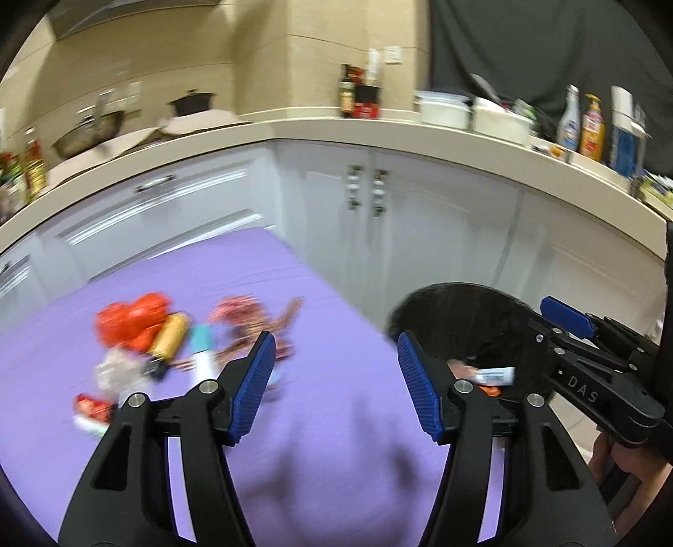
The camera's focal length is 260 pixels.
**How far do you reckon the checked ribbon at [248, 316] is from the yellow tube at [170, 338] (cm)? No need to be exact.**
8

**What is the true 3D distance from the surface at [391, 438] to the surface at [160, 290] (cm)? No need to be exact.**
32

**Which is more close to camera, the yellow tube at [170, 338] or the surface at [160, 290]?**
yellow tube at [170, 338]

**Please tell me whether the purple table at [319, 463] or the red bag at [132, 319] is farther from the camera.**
red bag

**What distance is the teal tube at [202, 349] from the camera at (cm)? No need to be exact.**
20

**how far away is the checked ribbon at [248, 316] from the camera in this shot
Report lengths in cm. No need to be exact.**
22

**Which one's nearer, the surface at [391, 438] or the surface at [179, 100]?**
surface at [391, 438]

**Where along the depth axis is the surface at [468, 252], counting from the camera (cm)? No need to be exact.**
50

